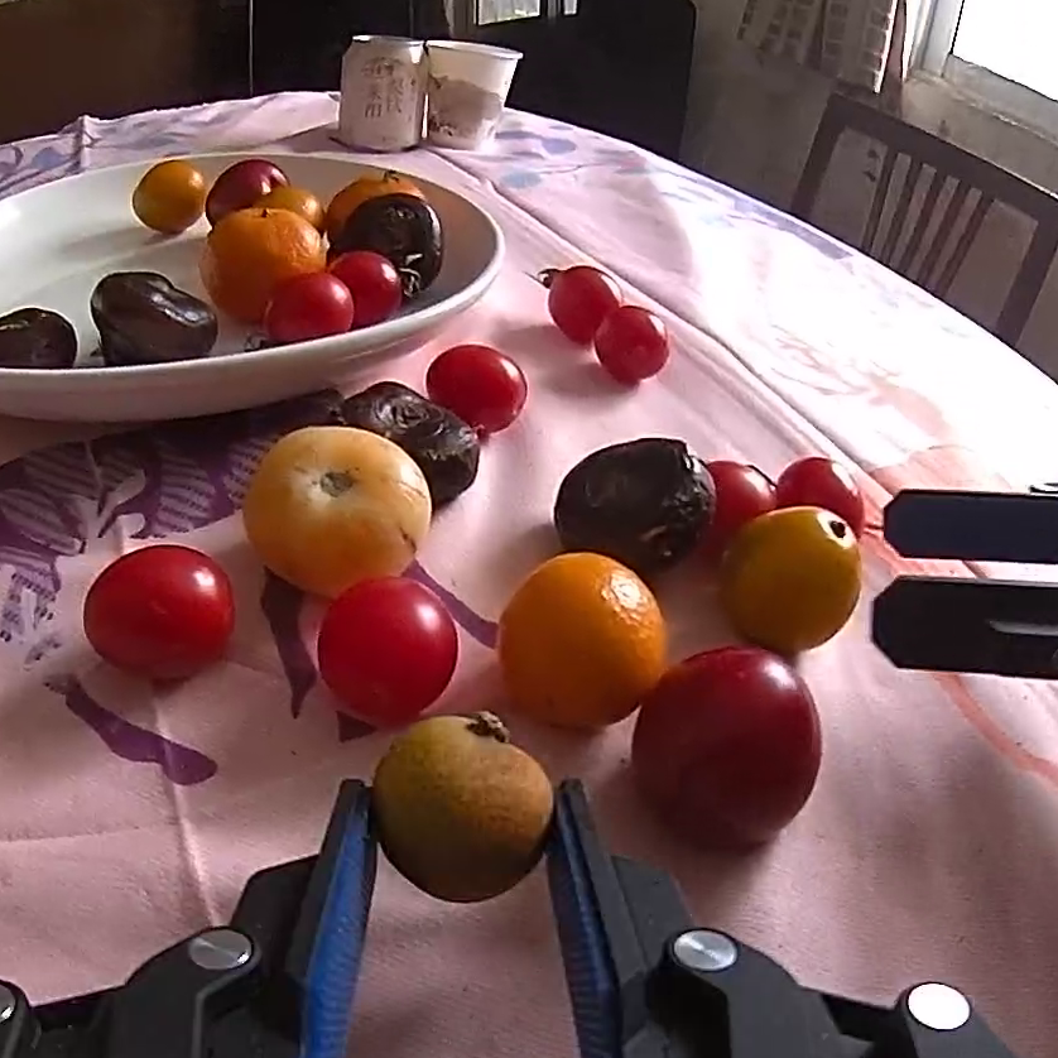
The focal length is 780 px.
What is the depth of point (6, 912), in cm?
12.1
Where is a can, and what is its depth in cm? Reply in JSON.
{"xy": [381, 105], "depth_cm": 48.1}
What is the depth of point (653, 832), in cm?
15.0
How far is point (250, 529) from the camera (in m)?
0.18
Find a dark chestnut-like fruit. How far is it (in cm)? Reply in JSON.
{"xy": [634, 504], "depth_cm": 19.2}
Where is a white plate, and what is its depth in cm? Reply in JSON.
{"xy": [38, 246], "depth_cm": 30.0}
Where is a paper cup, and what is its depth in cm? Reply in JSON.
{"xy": [466, 76], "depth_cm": 48.1}
